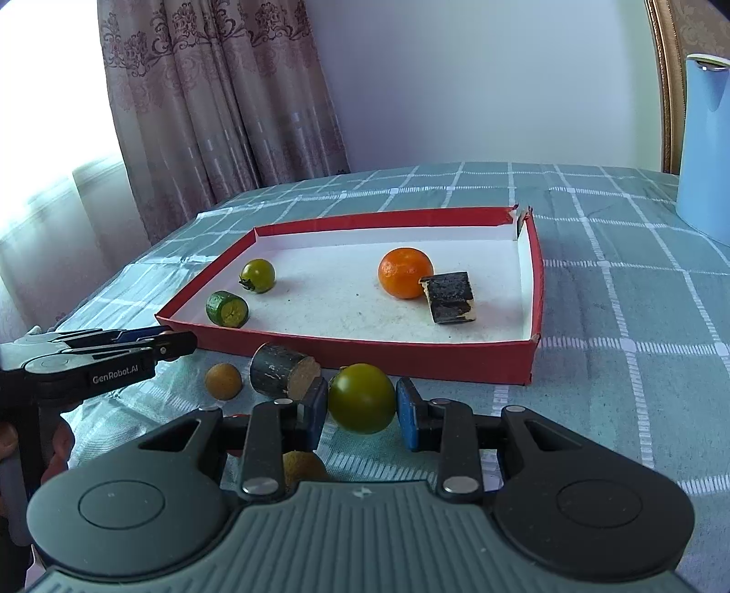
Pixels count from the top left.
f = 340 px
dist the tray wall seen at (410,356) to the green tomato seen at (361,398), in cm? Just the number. 6.6
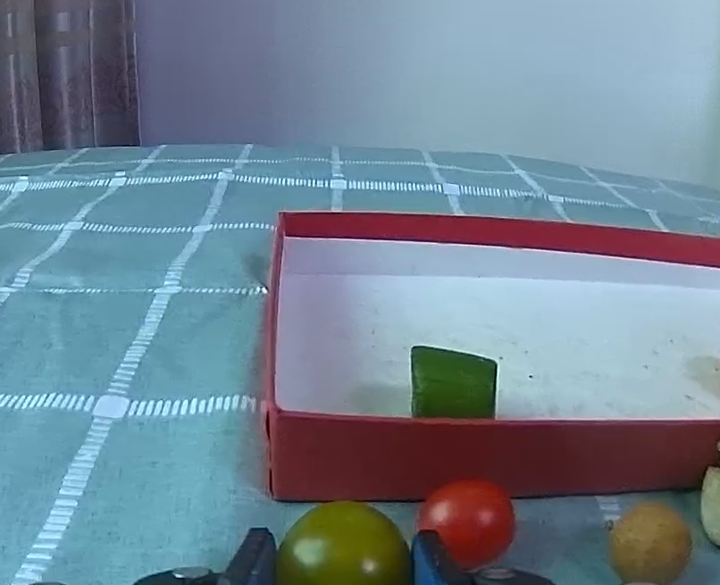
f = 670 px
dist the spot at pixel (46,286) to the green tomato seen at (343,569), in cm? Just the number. 27.4
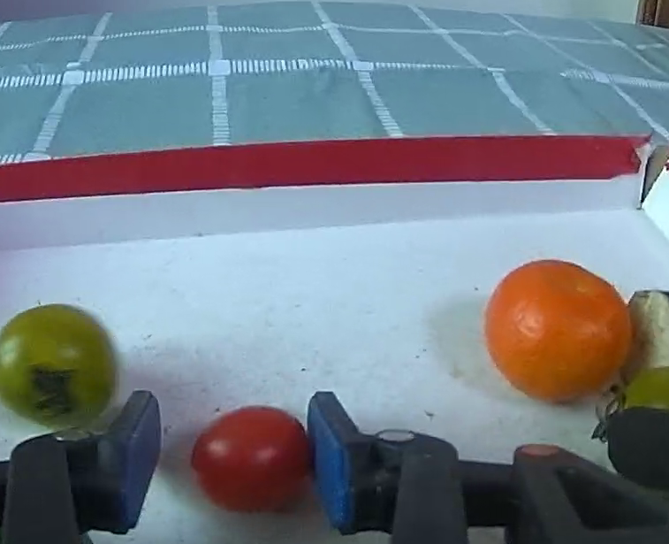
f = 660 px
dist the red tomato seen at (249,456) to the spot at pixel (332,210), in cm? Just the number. 13.2
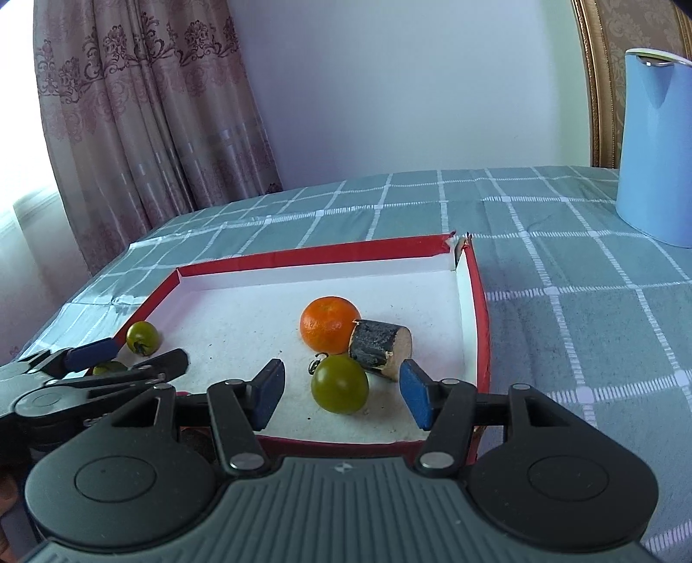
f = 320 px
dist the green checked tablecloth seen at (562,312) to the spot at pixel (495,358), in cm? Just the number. 7.6
